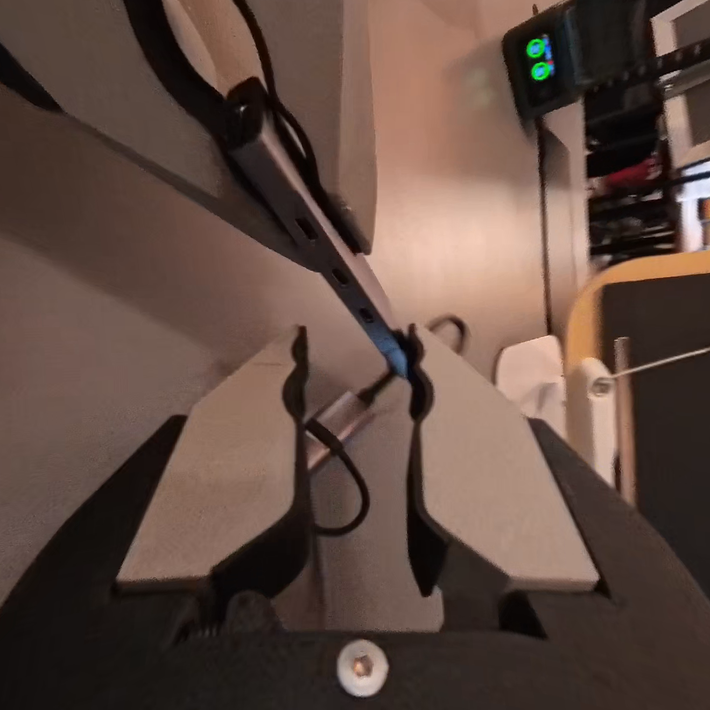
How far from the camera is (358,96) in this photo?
0.291ft

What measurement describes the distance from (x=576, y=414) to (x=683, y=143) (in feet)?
1.895

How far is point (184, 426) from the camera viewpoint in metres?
0.090

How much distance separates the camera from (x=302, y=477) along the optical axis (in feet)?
0.259

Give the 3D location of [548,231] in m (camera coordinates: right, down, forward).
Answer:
(0.211, -0.134, 0.477)

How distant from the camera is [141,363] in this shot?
6.08 inches

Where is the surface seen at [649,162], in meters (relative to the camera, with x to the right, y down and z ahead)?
(1.646, -1.073, 2.457)

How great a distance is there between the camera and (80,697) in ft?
0.161

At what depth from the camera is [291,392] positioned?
104 millimetres

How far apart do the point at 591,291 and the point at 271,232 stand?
0.246 metres

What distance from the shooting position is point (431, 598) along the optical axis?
28.7cm

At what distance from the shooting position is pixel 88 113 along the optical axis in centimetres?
8.5

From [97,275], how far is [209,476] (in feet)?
0.332

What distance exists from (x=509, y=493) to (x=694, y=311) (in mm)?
270

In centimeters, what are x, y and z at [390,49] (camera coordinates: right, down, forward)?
(2.1, -18.5, 27.1)

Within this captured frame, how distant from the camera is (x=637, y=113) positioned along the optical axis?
1.814 m

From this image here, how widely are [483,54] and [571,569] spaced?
42.2 cm
